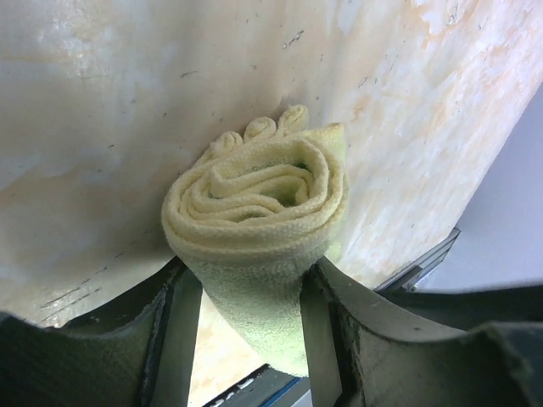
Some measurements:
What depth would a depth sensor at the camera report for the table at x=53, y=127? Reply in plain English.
8.6 centimeters, roughly.
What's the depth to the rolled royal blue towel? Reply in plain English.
I can't tell, because I don't see any rolled royal blue towel.
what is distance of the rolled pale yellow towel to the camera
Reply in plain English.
12.0 centimeters from the camera.
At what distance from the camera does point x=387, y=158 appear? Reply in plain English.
That's 25.8 centimeters.
